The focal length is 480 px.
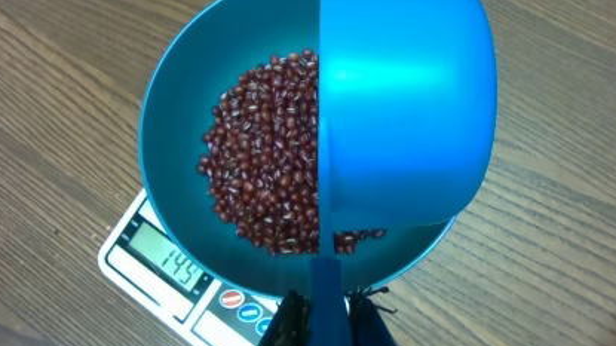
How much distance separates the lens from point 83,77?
1.198ft

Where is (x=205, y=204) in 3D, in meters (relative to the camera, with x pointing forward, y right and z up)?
(0.278, -0.057, -0.017)

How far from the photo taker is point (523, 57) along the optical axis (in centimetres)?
33.7

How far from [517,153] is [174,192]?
0.23 metres

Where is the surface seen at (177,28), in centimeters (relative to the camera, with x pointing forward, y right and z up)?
(36.5, -9.8, 10.9)

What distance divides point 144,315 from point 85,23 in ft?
0.73

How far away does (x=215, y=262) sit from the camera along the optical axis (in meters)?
0.24

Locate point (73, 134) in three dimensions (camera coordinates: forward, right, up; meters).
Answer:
(0.358, -0.169, 0.028)

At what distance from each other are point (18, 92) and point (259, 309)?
0.24m

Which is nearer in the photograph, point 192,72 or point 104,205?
point 192,72

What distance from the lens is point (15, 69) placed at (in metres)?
0.37

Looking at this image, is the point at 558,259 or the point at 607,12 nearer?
the point at 558,259

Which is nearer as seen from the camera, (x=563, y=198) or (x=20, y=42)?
(x=563, y=198)

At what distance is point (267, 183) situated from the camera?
284 mm

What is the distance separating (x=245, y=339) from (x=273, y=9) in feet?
0.65

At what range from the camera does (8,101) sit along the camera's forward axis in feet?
1.21

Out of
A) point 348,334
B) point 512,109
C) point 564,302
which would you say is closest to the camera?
point 348,334

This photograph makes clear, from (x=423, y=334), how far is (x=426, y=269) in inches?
1.62

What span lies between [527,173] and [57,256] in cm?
32.7

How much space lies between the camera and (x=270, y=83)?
0.29 meters

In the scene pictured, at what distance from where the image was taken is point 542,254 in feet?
1.02

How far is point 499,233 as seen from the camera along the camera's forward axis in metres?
0.32

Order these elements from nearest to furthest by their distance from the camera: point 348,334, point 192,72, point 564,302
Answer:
point 348,334, point 192,72, point 564,302
